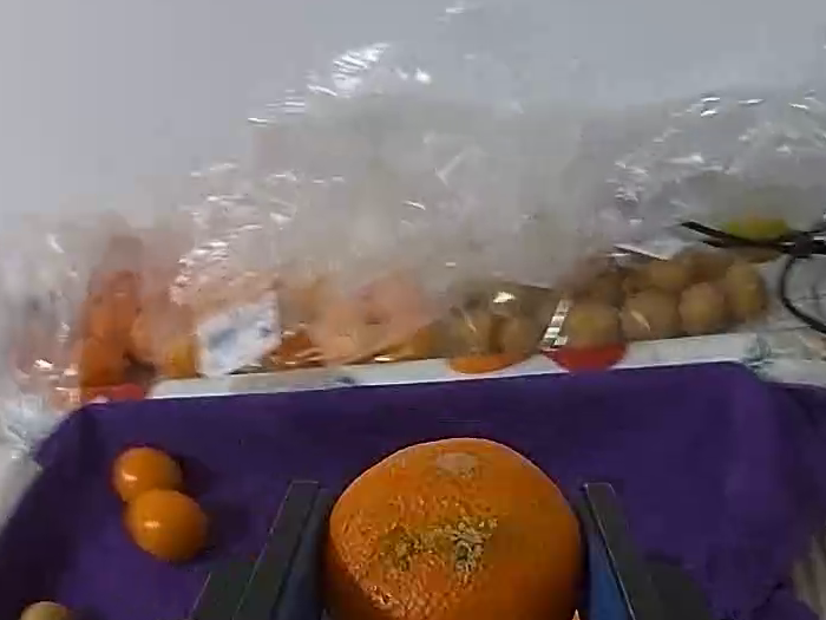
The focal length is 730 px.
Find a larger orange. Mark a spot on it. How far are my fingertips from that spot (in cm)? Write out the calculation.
Where the fingertips would meet: at (455, 516), depth ≈ 12.9 cm
Larger orange: at (452, 545), depth ≈ 9.6 cm
Ahead = object depth − fingertip depth = 9.6 − 12.9 = -3.3 cm
Right of the fingertips ≈ -0.1 cm
Down from the fingertips ≈ -0.5 cm
Total distance = √(ahead² + right² + down²) = √((-3.3)² + (-0.1)² + (-0.5)²) = 3.3 cm
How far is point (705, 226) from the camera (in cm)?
34.8
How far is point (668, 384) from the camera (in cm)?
26.9
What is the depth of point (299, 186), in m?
0.386
